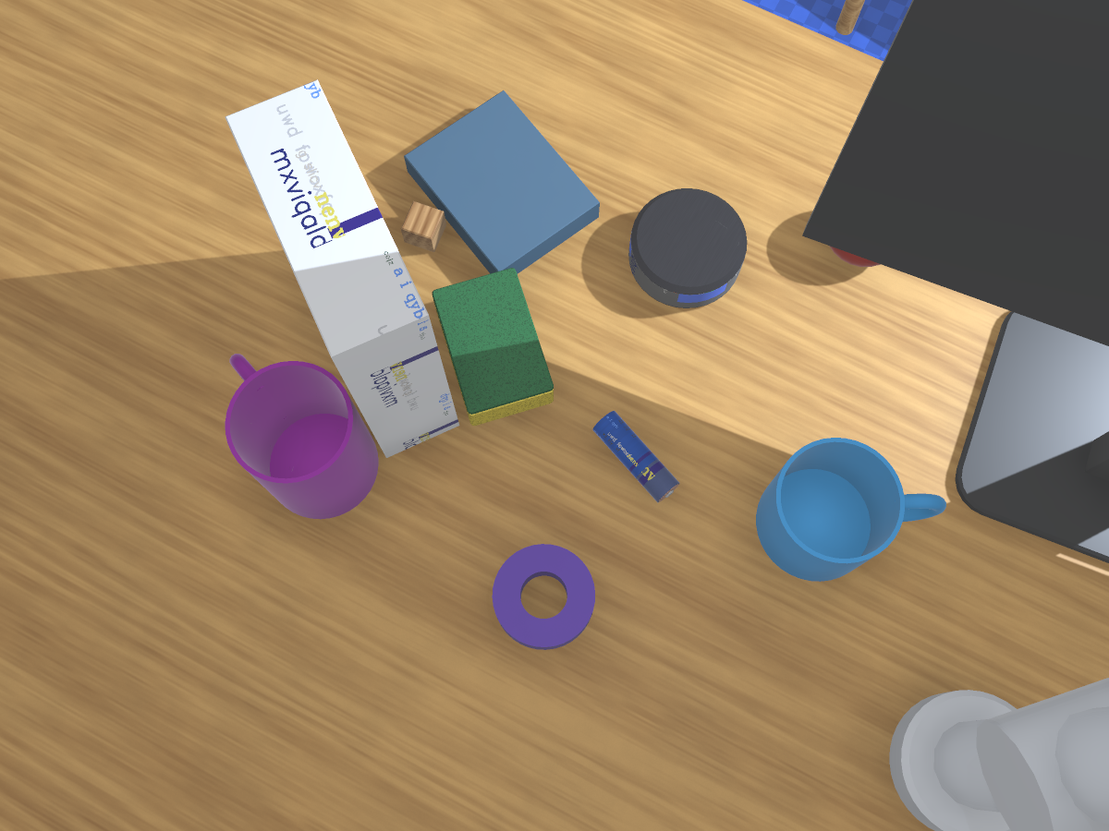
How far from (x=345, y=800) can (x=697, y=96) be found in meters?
0.586

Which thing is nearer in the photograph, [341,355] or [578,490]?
[341,355]

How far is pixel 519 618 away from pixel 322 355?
0.803ft

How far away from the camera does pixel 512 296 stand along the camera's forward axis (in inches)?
32.39

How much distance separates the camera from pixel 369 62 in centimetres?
91.9

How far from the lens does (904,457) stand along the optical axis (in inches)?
32.51

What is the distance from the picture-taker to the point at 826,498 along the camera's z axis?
81.3cm

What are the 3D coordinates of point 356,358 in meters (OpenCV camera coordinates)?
(-0.110, -0.031, 0.636)

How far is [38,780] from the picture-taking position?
762 millimetres

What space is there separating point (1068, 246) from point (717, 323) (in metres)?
0.285

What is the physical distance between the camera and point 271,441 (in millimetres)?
814

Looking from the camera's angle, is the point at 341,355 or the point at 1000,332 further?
the point at 1000,332

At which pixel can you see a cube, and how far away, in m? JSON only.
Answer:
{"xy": [423, 226], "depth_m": 0.851}

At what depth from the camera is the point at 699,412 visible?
836mm

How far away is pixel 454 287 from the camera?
825 mm

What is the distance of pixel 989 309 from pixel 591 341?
299mm

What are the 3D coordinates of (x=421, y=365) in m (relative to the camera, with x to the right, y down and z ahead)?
(-0.079, -0.030, 0.689)

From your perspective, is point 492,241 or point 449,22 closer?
point 492,241
